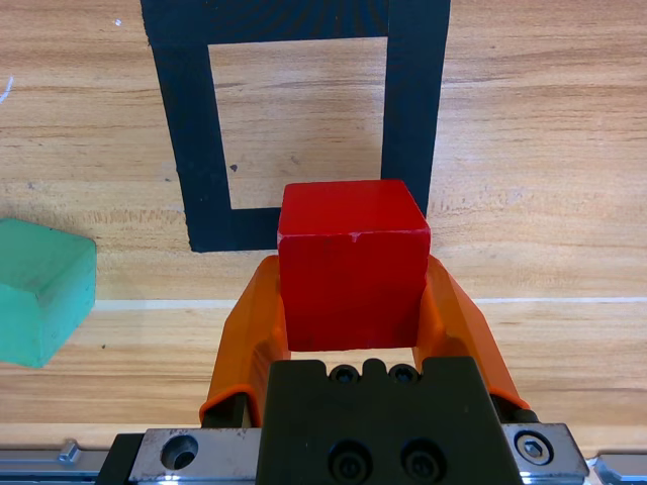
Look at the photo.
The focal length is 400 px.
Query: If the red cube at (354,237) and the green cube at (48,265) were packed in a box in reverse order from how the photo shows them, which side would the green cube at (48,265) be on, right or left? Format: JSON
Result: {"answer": "right"}
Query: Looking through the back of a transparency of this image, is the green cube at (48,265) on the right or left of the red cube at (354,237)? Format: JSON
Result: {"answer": "right"}
